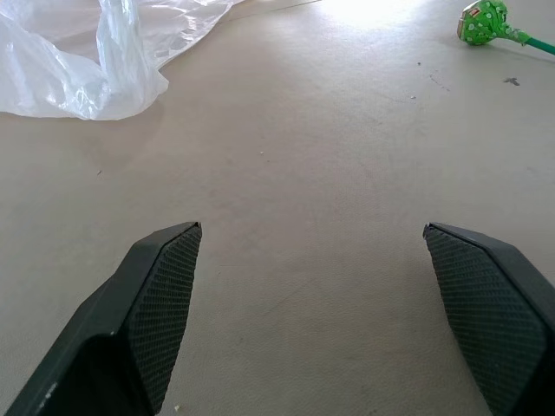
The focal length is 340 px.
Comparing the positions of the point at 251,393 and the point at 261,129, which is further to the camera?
the point at 261,129

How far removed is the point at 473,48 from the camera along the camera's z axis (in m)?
0.193

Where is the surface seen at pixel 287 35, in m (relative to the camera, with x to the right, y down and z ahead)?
(0.007, -0.119, 0.233)

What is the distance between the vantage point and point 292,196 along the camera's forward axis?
5.25 inches

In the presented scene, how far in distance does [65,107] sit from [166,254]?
0.150 metres

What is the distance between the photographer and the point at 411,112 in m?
0.161

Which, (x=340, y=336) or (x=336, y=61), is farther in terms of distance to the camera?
(x=336, y=61)

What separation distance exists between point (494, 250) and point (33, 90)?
0.220m

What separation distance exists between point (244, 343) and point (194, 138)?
10.5 cm

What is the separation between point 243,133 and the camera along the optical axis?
0.164 m

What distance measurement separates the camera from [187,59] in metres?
0.221

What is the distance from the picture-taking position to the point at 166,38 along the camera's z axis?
242mm

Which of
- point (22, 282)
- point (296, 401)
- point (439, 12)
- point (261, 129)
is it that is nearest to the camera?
point (296, 401)

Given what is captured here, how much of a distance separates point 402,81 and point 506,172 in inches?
3.01

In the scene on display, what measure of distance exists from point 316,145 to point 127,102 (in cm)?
9.9

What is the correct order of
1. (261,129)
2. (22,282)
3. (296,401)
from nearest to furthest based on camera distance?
(296,401) < (22,282) < (261,129)

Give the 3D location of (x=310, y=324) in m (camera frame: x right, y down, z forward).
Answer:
(0.010, 0.033, 0.098)

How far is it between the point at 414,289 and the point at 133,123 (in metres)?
0.154

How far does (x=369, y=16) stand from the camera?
0.242 meters

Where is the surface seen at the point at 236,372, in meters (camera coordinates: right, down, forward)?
(-0.011, 0.044, 0.091)

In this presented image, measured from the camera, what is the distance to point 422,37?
21.0 centimetres

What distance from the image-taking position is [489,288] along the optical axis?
0.071 meters

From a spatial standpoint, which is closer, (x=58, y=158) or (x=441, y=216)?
(x=441, y=216)
